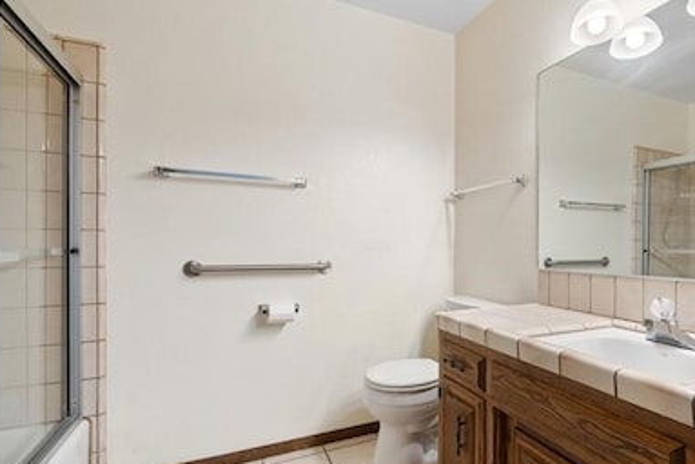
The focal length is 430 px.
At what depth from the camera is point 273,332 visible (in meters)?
2.13

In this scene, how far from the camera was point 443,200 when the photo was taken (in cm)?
241

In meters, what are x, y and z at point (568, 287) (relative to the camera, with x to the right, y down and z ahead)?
(0.90, 0.22, 1.56)

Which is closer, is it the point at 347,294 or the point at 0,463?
the point at 0,463

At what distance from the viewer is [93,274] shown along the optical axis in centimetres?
195

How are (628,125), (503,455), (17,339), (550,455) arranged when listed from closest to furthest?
(550,455) < (503,455) < (628,125) < (17,339)

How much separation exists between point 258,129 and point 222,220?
1.49ft

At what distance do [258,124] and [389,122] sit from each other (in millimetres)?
665

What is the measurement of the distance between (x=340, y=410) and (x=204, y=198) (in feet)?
3.99

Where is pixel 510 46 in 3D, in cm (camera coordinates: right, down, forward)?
(81, -90, 196)

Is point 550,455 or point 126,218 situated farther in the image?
point 126,218

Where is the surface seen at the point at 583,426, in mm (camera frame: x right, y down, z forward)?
(537, 442, 861)

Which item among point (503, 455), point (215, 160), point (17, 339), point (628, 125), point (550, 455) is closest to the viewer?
point (550, 455)

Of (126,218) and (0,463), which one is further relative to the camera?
(126,218)

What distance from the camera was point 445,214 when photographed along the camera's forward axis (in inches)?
95.0

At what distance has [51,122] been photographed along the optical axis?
1.92 m

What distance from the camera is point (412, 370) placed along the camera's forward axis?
1909 mm

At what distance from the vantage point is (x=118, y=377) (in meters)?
1.97

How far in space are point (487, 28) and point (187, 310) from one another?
1.99 m

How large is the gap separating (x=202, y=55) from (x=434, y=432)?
2.01 m

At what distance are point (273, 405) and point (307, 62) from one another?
1669mm

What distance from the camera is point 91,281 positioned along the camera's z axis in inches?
76.6

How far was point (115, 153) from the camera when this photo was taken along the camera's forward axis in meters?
1.99
